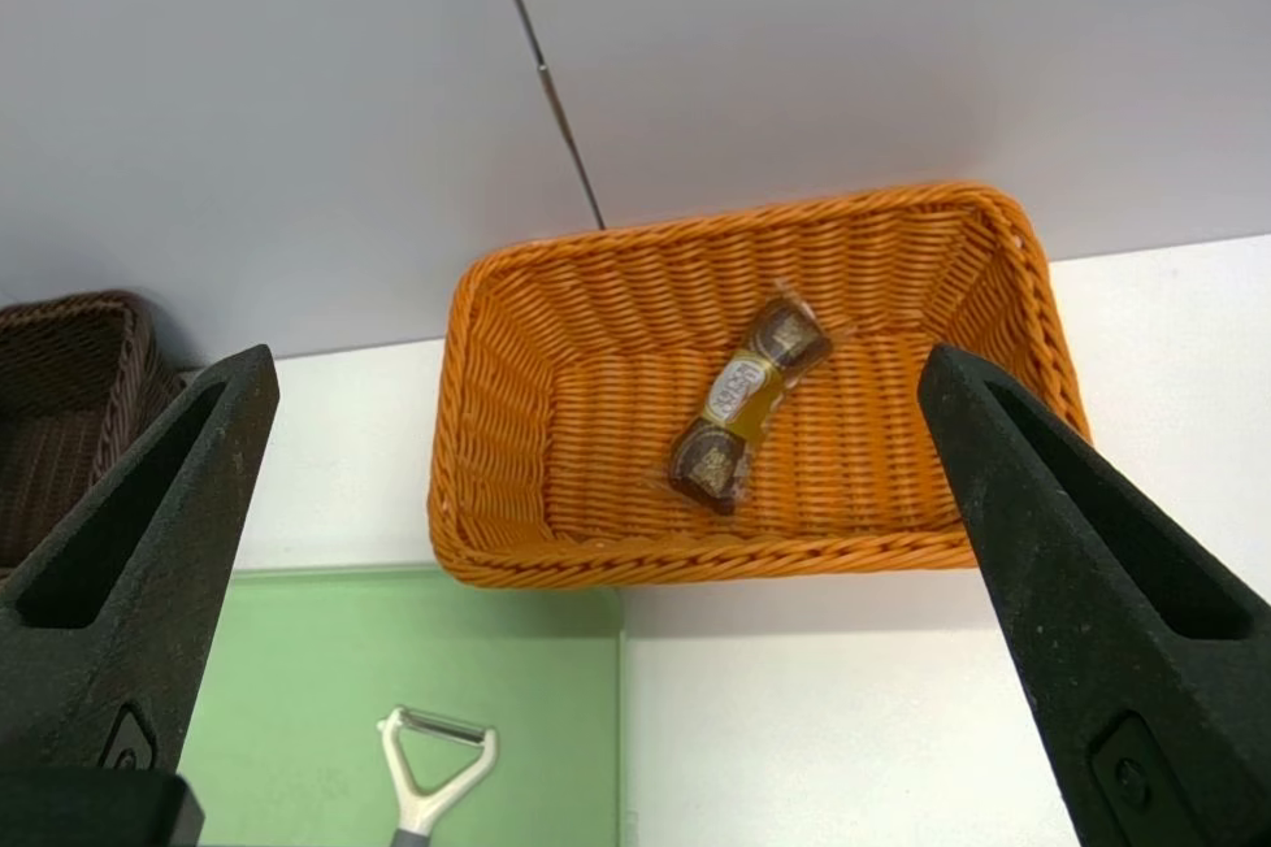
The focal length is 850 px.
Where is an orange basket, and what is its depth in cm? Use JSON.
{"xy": [516, 505], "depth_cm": 47.1}
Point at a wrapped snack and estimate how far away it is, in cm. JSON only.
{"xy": [747, 400], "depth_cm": 43.8}
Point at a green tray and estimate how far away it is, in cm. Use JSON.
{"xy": [308, 690], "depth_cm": 49.4}
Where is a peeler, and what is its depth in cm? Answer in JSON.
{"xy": [426, 767], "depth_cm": 45.2}
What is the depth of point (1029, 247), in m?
0.390
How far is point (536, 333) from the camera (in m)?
0.511
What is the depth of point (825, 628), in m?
0.427
